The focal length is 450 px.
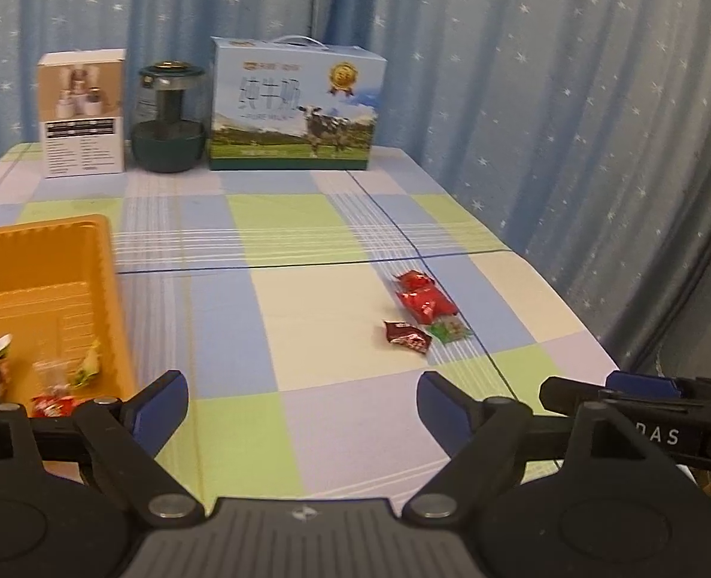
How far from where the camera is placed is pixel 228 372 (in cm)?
36.4

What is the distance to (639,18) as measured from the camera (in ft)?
2.513

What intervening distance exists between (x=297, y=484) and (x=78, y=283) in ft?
0.987

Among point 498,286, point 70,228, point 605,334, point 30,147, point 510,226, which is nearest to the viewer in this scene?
point 70,228

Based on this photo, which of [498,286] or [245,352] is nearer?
[245,352]

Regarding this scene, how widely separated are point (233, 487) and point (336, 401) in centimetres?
11.7

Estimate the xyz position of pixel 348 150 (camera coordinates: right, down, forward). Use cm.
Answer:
(-1.0, -23.3, 73.2)

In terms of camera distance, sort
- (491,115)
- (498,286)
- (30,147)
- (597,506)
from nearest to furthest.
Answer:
(597,506) < (498,286) < (30,147) < (491,115)

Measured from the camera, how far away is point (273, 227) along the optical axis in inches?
21.92

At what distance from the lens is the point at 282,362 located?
38.7 centimetres

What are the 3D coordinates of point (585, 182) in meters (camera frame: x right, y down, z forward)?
(0.625, -0.276, 1.070)

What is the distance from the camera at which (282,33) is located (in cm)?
72.1

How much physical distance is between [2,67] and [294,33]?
724mm

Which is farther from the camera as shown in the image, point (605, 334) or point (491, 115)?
point (605, 334)

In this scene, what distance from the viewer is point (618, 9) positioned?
0.767m

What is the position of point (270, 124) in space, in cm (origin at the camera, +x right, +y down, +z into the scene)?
(-12.8, -25.6, 65.5)

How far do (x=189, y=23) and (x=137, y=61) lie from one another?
0.458 feet

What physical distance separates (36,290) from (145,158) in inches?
12.16

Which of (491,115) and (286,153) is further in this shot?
(491,115)

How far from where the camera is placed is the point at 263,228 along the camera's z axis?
1.812 ft

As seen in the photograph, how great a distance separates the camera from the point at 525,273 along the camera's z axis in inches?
23.41

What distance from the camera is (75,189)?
542 mm

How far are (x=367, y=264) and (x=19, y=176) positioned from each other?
557 millimetres
